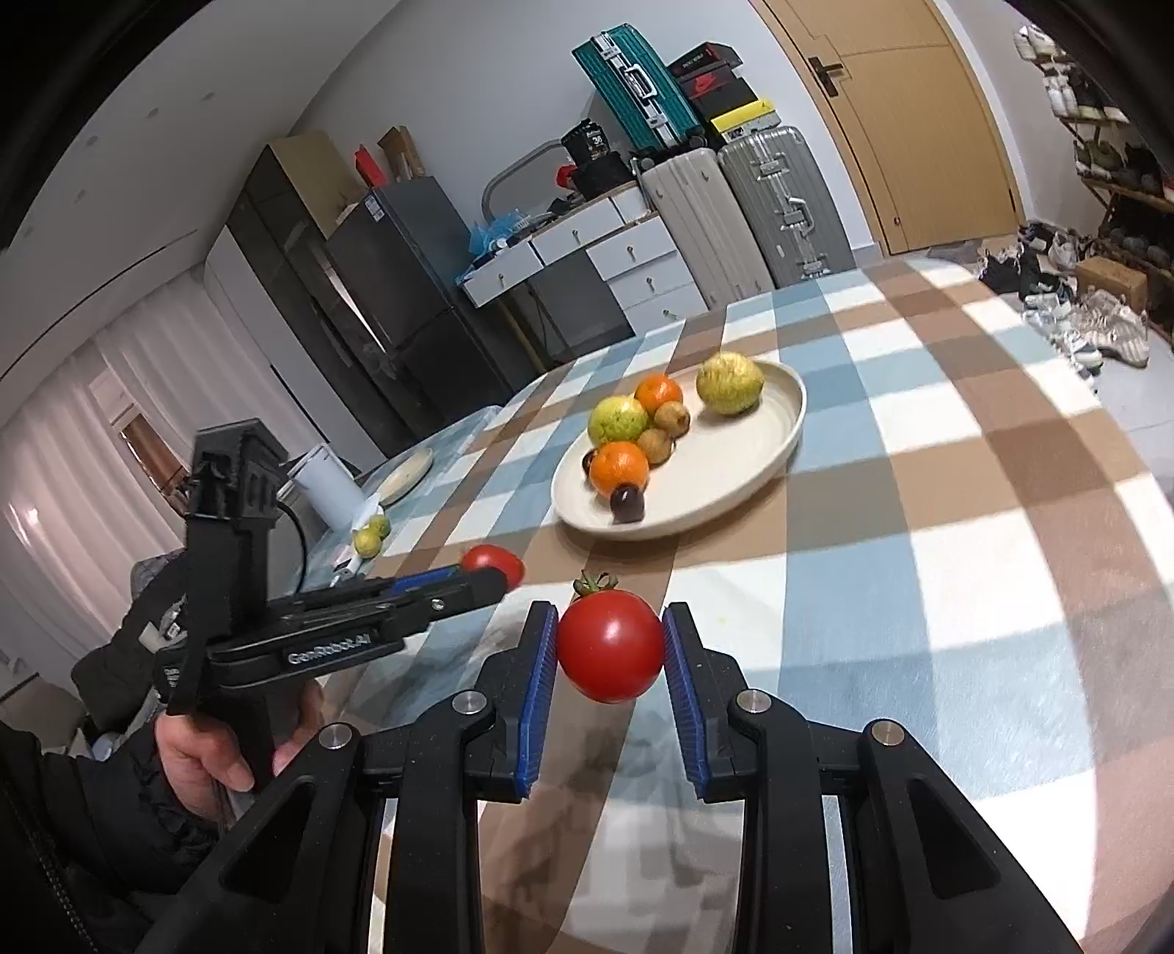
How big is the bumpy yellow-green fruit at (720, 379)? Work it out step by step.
Physical size ≈ 5.9 cm
Edge pixels: (699, 369), (760, 400)
Apparent size = √((760 - 699)² + (400 - 369)²) = 68 px
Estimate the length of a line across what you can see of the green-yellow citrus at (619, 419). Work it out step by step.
Physical size ≈ 5.8 cm
Edge pixels: (587, 424), (650, 415)
Apparent size = √((650 - 587)² + (424 - 415)²) = 64 px
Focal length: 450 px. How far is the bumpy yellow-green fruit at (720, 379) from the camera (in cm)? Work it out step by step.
Depth = focal length · physical size / apparent size = 450 · 5.9 / 68 = 39.0 cm
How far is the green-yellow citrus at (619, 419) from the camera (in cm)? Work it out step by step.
Depth = focal length · physical size / apparent size = 450 · 5.8 / 64 = 40.8 cm
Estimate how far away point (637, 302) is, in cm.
211.3
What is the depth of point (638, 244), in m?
1.885
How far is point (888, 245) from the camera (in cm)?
194.6
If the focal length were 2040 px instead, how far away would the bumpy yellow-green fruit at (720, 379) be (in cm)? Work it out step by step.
Depth = focal length · physical size / apparent size = 2040 · 5.9 / 68 = 177.0 cm
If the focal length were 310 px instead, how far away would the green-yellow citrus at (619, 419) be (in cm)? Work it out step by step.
Depth = focal length · physical size / apparent size = 310 · 5.8 / 64 = 28.1 cm
